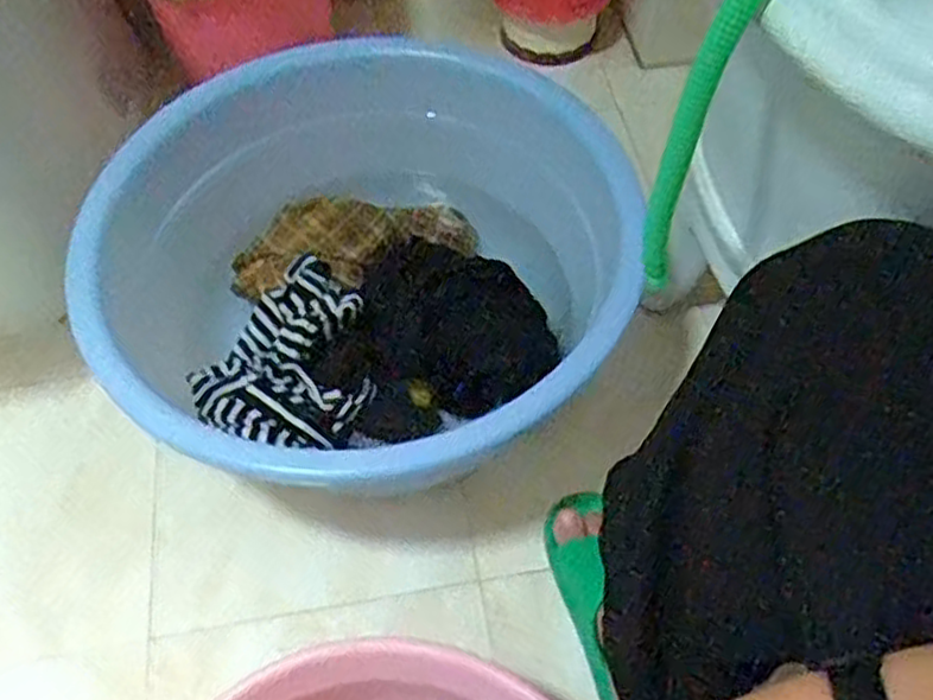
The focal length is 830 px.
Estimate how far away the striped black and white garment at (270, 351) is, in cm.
75.4
